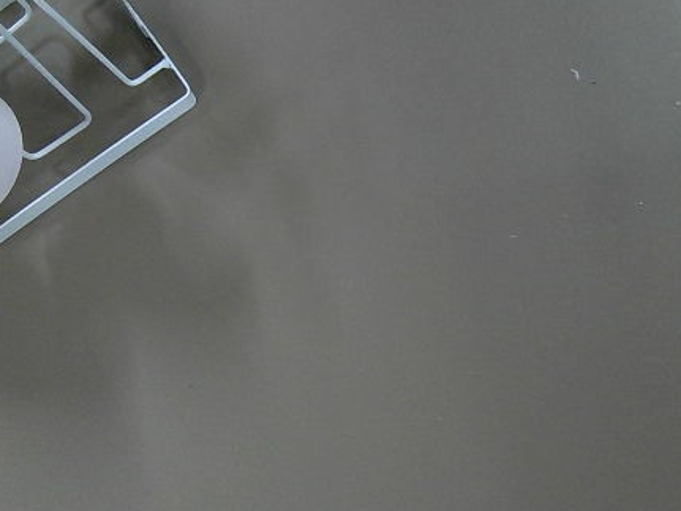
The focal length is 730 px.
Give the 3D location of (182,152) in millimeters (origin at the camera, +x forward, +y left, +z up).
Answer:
(442, 94, 61)

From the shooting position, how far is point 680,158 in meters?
0.420

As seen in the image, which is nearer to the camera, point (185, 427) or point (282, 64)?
point (185, 427)

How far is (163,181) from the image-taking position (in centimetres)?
43.9

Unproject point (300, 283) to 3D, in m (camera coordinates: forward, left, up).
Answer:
(0.419, 0.023, -0.016)

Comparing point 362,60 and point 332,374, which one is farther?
point 362,60

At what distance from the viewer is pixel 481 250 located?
16.37 inches

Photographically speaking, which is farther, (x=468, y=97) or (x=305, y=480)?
(x=468, y=97)

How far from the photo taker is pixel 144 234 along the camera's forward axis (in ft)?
1.418

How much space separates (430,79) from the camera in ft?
1.450

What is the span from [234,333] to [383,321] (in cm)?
8.4

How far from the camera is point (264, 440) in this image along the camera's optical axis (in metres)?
0.400

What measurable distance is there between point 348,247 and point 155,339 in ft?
0.399

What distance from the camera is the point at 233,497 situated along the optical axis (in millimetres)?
394

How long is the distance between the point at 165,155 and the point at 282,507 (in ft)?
0.704

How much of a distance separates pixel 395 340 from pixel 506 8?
0.211 metres

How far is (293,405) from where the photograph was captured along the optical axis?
0.403 m
